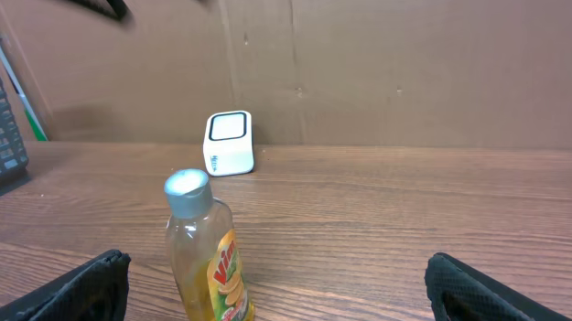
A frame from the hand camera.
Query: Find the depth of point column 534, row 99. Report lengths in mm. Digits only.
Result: 499
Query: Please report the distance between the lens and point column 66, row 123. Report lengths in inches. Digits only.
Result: 34.0
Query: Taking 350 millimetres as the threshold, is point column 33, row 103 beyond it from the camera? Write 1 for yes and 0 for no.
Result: 1
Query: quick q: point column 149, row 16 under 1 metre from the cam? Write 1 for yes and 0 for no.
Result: 1
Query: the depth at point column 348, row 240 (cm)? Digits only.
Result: 37.1
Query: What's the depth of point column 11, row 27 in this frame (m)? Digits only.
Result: 0.766
